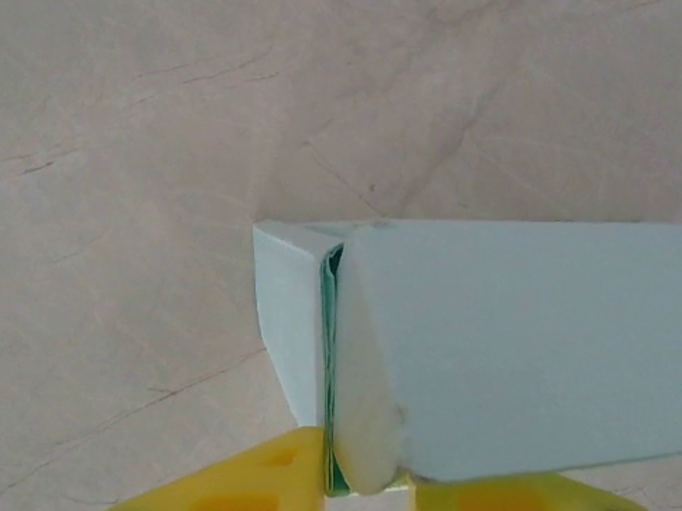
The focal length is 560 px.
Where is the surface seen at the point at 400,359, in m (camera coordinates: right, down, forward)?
(0.008, 0.014, 0.076)

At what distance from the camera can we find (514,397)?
78 millimetres

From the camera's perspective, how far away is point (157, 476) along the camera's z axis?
0.183 meters

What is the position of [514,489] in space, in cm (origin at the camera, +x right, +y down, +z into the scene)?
(2.2, 3.0, 7.0)

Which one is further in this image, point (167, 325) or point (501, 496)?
point (167, 325)

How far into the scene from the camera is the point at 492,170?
199 mm

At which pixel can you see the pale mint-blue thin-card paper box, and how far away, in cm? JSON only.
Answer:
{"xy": [582, 332], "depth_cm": 8.7}

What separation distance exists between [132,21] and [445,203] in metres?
0.116

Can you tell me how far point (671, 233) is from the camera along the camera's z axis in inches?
4.16

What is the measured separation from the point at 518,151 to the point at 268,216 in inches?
3.71

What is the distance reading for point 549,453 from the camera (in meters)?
0.074

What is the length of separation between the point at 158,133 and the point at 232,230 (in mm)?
37

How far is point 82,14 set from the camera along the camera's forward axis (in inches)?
6.42

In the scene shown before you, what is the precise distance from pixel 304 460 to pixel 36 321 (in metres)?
0.126

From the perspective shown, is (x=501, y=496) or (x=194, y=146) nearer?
(x=501, y=496)

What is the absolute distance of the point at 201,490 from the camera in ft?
0.233

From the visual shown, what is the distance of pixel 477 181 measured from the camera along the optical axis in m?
0.198
